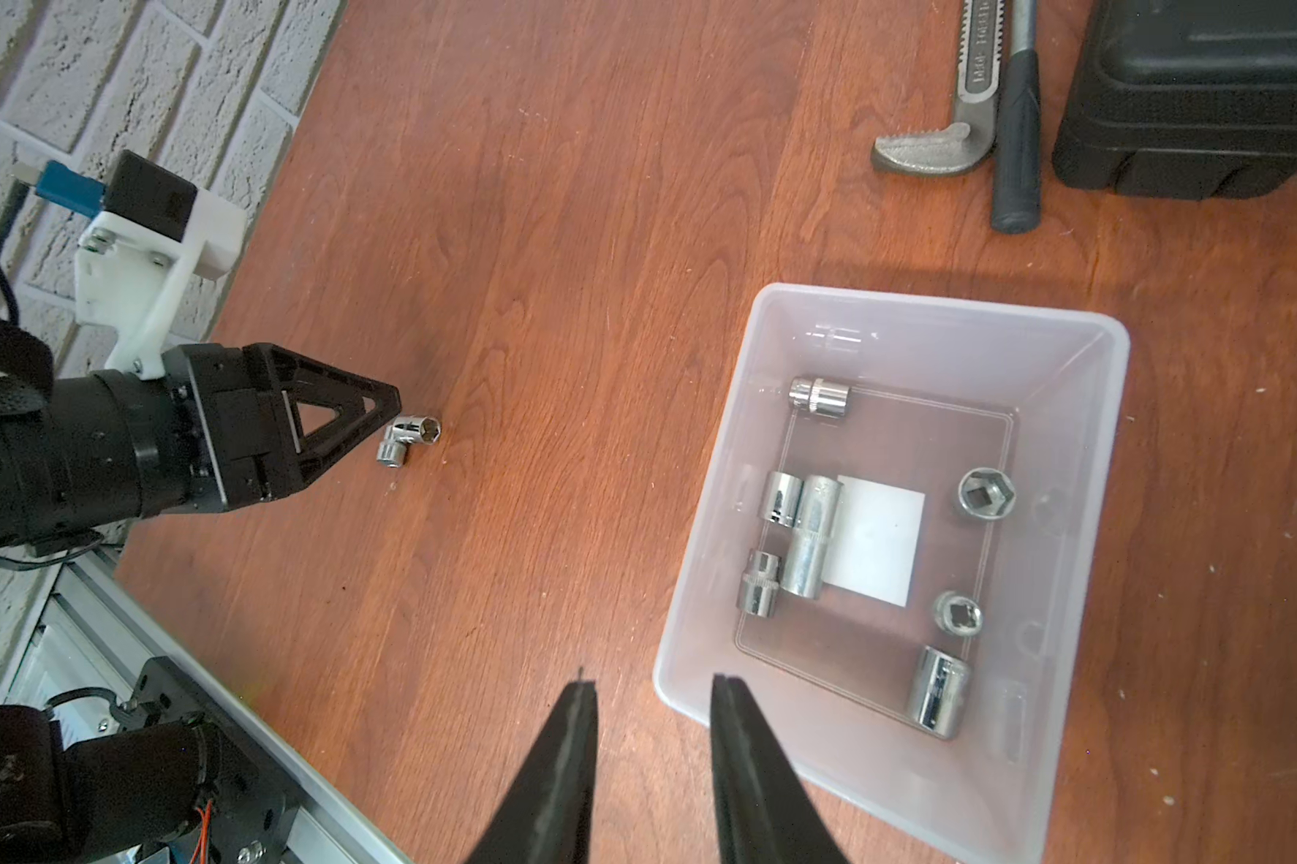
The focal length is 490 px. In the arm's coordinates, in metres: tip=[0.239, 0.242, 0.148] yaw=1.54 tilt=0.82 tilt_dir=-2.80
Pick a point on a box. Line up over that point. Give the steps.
Box: at (1102, 357)
Going straight down, the gripper lands at: (775, 641)
Offset right in the image ≈ 0.111 m
Offset up in the image ≈ 0.082 m
Image right, in the arm's axes = (cos(yaw), sin(yaw)) = (cos(1.54), sin(1.54)) = (0.031, 1.000)
Image up, in the arm's axes = (-sin(yaw), cos(yaw)) = (-1.000, 0.031)
Move = offset right * image right + offset up * image up = 0.111 * (0.031, 1.000) + 0.082 * (-1.000, 0.031) = (-0.079, 0.114) m
Goal = tip + move = (0.239, 0.242) + (-0.079, 0.114) = (0.160, 0.356) m
Distance to move = sqrt((-0.079)^2 + 0.114^2) = 0.139 m
Already lined up (within 0.02 m)? 0.139 >= 0.02, so no
